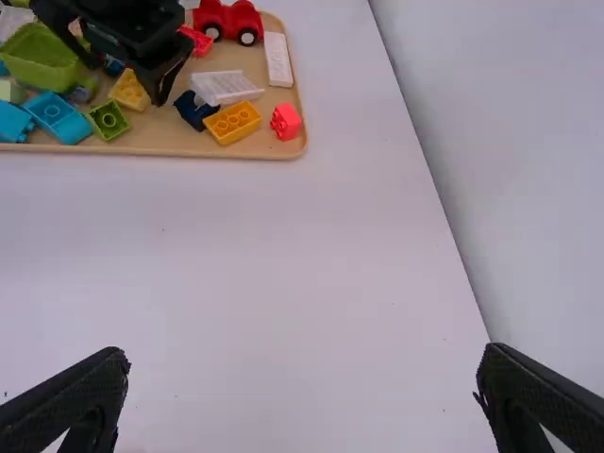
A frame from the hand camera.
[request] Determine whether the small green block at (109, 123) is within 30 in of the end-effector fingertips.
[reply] Yes.
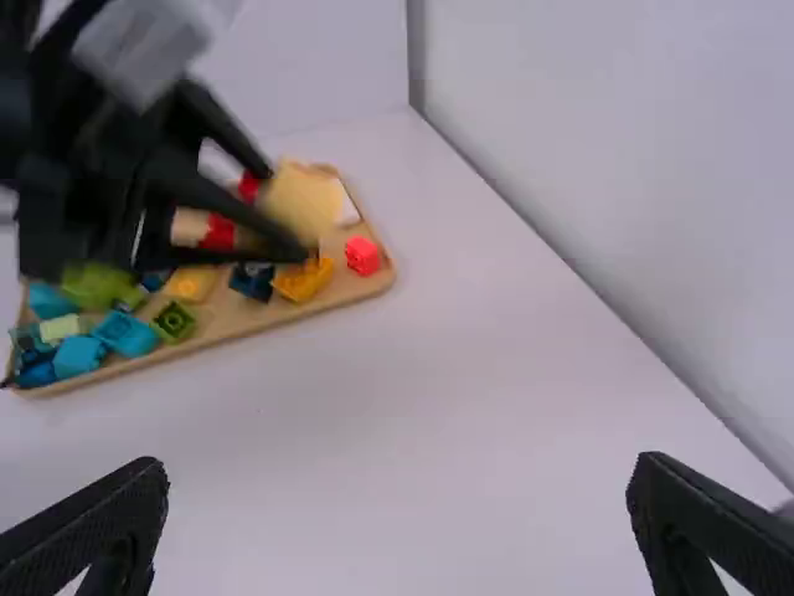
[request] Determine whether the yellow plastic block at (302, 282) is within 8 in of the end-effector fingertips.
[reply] No.
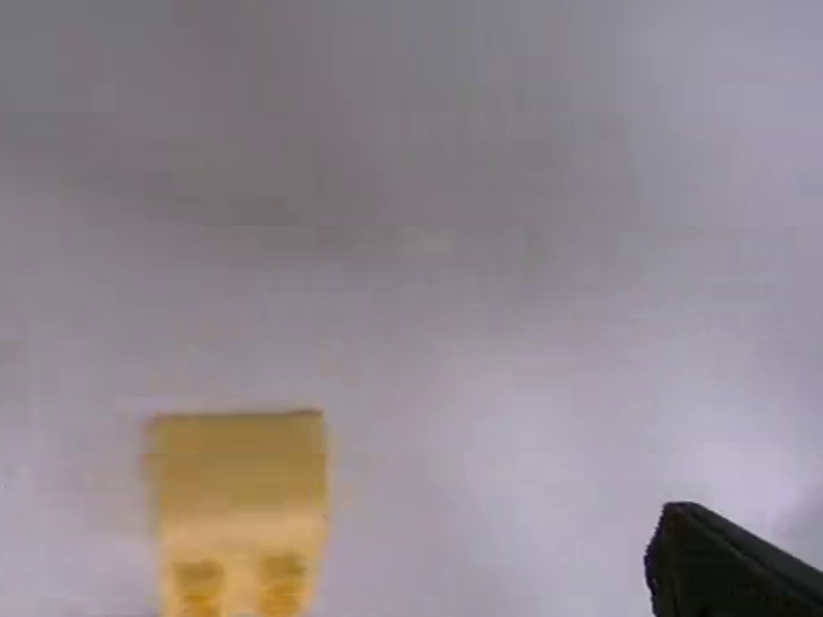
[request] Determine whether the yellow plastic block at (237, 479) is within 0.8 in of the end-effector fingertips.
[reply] No.
